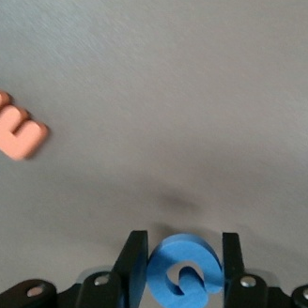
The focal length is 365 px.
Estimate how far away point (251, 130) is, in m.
0.180
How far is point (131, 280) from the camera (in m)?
0.128
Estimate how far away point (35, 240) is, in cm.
17.8
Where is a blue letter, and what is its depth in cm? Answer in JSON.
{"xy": [185, 276], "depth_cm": 15.3}
